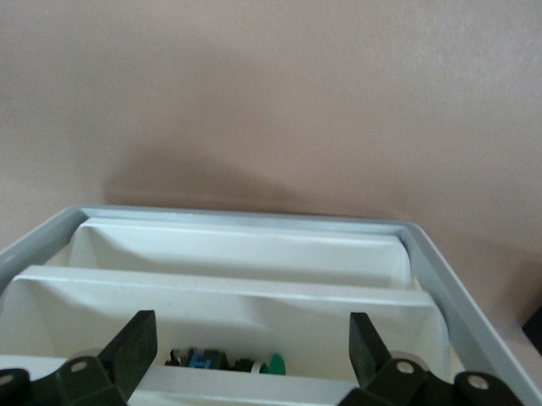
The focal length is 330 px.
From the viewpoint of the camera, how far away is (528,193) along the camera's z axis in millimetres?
242

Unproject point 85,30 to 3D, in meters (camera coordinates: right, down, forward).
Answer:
(-0.131, -0.123, 0.226)

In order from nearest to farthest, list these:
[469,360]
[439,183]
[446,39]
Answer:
[469,360] < [446,39] < [439,183]

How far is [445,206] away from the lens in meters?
0.254

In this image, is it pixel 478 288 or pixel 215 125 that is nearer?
pixel 215 125

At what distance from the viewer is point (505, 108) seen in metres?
0.220

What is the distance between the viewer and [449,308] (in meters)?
0.179

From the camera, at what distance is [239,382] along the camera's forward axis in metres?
0.141

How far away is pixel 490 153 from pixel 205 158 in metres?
0.210

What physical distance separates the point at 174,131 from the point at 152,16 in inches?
3.05

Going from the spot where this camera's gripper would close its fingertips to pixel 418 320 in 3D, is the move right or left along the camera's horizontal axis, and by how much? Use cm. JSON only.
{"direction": "right", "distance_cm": 9.3}

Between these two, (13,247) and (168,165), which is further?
(168,165)

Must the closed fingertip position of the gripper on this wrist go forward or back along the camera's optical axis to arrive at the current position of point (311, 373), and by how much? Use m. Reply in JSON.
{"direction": "forward", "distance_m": 0.051}

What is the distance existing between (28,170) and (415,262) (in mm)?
320

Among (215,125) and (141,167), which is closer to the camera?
(215,125)

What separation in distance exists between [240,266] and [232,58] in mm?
156

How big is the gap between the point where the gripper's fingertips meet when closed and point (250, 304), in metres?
0.033

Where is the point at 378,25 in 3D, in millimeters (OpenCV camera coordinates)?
(66, -115, 207)

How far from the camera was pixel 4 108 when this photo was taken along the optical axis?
0.841ft

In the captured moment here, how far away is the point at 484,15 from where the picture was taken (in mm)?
199

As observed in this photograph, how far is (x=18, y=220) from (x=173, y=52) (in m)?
0.218

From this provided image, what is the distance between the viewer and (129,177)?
27.0 cm

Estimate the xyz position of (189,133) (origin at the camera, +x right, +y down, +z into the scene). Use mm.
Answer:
(-64, -56, 250)

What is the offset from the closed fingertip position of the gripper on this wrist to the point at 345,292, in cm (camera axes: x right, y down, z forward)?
(5.2, -1.2, 2.7)

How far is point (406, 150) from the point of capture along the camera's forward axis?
0.238 metres

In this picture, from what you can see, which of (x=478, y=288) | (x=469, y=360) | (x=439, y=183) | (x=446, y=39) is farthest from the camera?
(x=478, y=288)

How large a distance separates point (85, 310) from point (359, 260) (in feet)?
0.632
